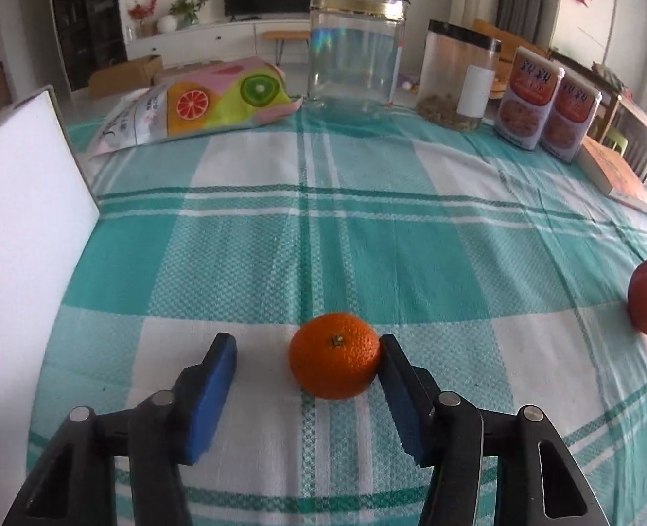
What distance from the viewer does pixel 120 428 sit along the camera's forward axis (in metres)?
0.059

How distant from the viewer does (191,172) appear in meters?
0.198

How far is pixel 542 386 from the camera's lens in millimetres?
116

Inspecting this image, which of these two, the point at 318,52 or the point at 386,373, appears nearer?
the point at 386,373

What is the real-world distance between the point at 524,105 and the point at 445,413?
1.136 feet

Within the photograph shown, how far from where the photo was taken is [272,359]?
4.77 inches

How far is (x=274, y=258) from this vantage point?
15.5 centimetres

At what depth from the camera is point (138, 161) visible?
208 mm

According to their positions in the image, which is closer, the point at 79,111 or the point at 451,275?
the point at 451,275

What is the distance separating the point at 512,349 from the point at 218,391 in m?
0.140

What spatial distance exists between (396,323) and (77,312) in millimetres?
168

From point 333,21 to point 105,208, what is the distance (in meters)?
0.240

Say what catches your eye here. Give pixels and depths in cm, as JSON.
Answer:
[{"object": "orange", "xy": [334, 355], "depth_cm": 10.1}]

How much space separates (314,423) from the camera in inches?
4.16

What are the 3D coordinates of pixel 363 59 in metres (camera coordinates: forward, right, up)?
(0.229, 0.040, 0.186)

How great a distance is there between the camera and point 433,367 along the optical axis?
12.4 centimetres

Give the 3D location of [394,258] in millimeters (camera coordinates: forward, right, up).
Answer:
(162, 39, 3)

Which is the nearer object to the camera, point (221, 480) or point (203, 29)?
point (221, 480)
